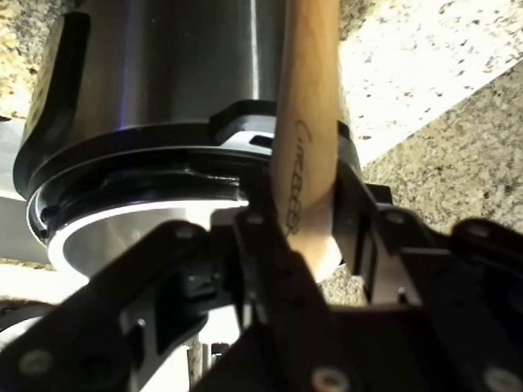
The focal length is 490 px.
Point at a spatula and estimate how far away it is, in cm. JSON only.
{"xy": [312, 85], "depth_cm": 15.7}
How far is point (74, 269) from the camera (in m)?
0.356
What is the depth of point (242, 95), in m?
0.279
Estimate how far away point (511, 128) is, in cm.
46.1
